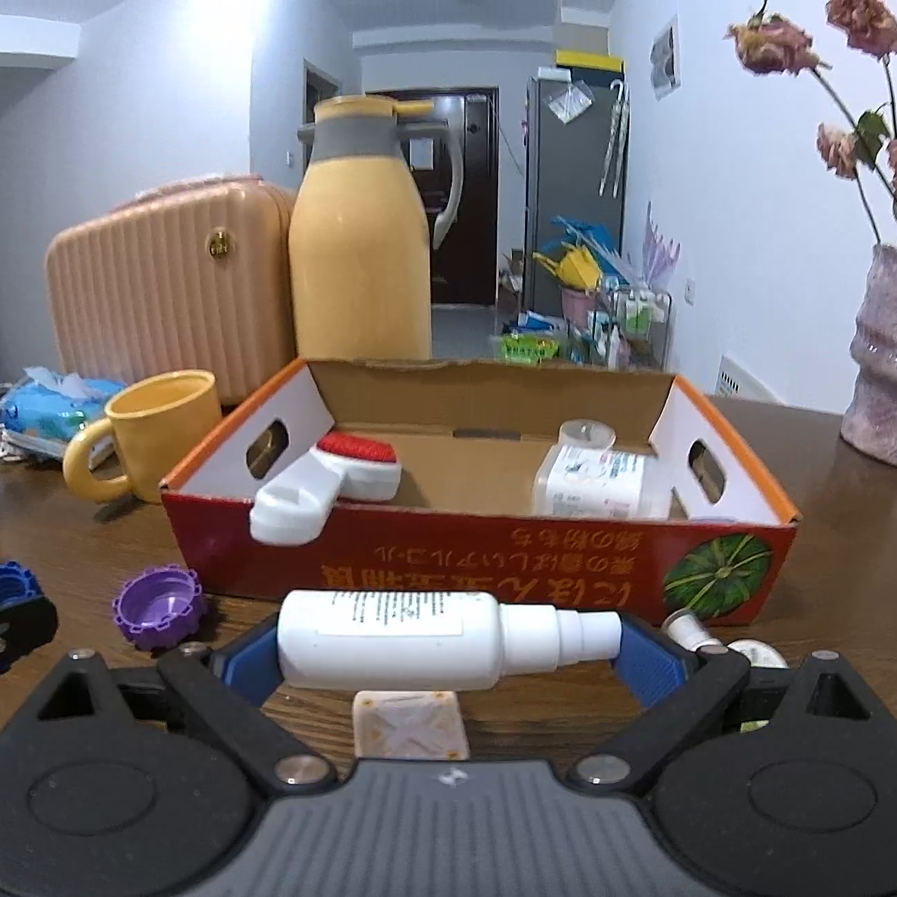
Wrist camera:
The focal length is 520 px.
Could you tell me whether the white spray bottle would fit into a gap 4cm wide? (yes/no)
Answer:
yes
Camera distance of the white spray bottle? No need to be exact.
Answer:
12cm
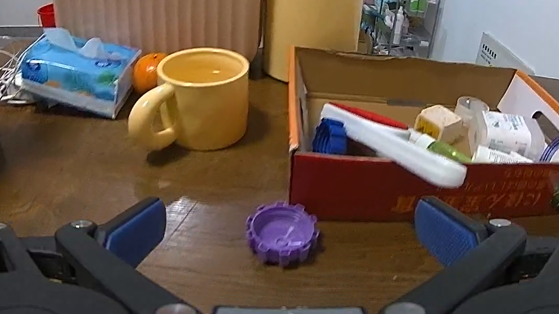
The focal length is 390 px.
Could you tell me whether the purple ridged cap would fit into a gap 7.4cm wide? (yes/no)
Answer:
yes
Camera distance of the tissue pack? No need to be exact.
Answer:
40cm
